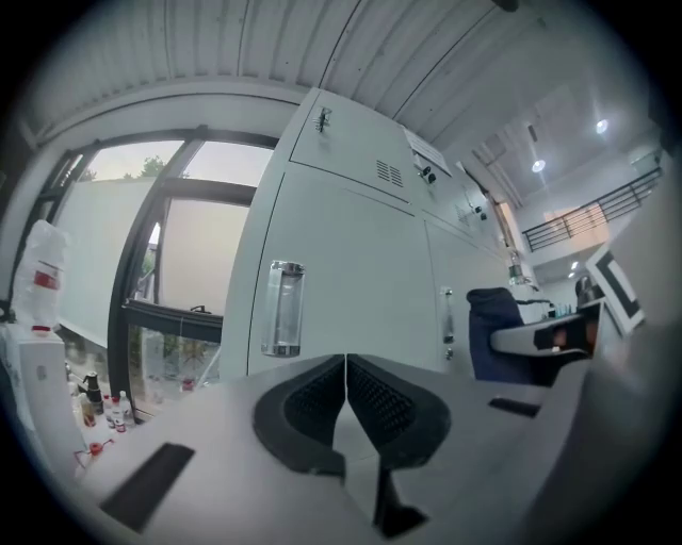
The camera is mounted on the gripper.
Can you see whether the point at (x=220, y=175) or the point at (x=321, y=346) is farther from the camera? The point at (x=220, y=175)
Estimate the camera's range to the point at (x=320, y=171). 9.6 inches
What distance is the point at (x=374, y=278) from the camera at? 9.1 inches
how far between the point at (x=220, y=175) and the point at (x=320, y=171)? 48.6 inches
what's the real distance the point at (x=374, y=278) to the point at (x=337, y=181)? 6.9 inches
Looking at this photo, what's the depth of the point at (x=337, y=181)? 9.9 inches
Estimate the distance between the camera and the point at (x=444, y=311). 10.9 inches
